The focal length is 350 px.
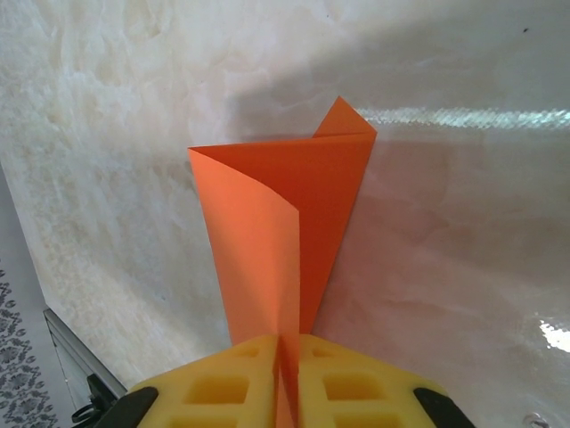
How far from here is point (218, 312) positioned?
8.27 inches

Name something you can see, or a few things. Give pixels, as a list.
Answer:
- paper (285, 205)

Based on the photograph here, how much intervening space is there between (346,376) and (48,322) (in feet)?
2.377

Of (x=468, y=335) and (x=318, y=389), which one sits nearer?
(x=318, y=389)

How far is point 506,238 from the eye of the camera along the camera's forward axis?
9.6cm

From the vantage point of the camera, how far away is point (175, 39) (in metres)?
0.164

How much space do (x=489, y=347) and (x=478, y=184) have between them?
52 millimetres

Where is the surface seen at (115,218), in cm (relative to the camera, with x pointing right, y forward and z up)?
(-13.5, 27.6, 0.0)

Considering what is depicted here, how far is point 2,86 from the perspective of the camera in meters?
0.383

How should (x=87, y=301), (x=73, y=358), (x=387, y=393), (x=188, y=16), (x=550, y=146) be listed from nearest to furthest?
(x=387, y=393) → (x=550, y=146) → (x=188, y=16) → (x=87, y=301) → (x=73, y=358)

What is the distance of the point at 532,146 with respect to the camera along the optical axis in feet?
0.284

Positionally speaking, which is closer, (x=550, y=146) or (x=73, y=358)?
(x=550, y=146)

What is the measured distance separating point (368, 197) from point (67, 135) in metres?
0.283

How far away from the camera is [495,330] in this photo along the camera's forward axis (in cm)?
10.5

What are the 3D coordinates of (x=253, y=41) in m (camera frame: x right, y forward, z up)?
(-0.012, 0.134, 0.068)

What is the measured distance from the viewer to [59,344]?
24.12 inches

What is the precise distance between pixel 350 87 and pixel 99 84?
0.190m

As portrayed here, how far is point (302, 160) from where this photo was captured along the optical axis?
11.4 centimetres
